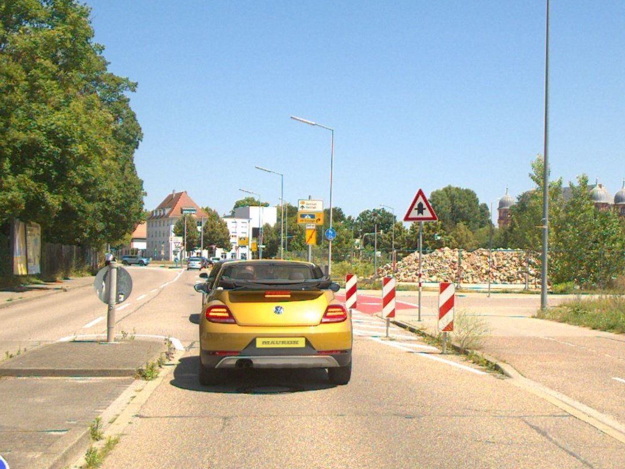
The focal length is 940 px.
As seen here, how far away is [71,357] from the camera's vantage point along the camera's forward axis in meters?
13.0

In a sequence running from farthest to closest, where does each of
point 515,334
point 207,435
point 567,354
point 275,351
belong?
point 515,334
point 567,354
point 275,351
point 207,435

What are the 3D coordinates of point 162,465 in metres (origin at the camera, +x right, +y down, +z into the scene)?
(-1.10, 1.62, 6.91)

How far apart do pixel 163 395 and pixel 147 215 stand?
68760mm

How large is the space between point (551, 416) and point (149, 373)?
5.07 meters

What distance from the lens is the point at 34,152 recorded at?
1337 inches

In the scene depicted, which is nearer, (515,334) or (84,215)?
(515,334)

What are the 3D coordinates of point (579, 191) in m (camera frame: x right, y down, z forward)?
(13.25, -2.05, 46.32)

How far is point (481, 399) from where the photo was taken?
9951 mm

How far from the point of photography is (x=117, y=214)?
64582 millimetres

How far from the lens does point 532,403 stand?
9.67 metres

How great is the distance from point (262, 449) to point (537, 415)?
3.08 meters

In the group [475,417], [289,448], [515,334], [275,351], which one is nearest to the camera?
[289,448]

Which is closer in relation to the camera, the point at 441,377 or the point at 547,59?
the point at 441,377

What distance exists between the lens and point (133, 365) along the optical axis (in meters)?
12.1

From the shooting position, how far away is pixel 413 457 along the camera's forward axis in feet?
23.2

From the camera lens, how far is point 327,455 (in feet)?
23.4

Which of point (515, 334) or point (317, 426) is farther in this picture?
point (515, 334)

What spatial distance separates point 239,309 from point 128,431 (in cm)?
225

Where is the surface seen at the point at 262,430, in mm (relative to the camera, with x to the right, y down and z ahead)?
(-431, 1634, 8228)

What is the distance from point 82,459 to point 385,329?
13.4 metres

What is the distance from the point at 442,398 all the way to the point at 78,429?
12.4 feet

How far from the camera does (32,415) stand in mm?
9168
